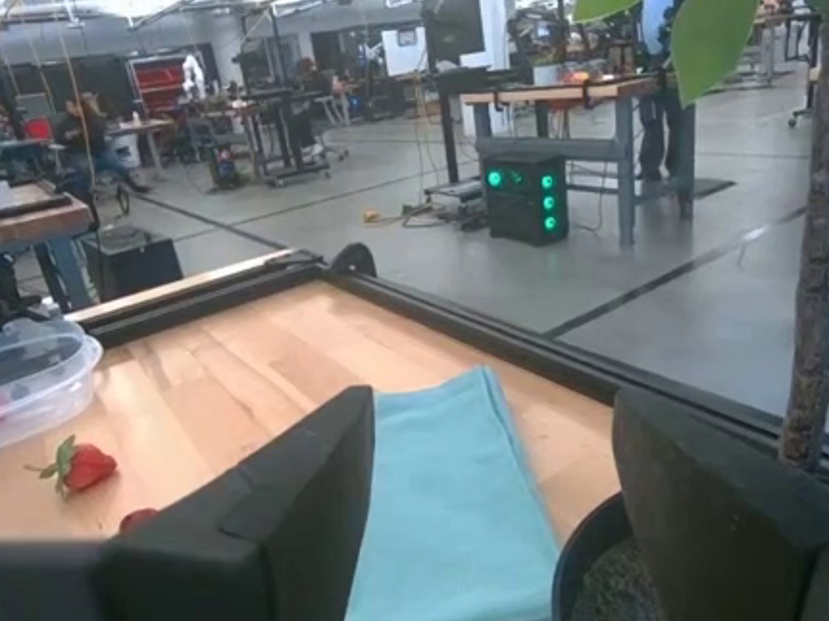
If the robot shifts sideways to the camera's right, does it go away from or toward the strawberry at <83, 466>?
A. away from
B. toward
A. away from
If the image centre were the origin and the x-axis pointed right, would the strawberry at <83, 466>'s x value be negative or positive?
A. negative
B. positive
A. negative
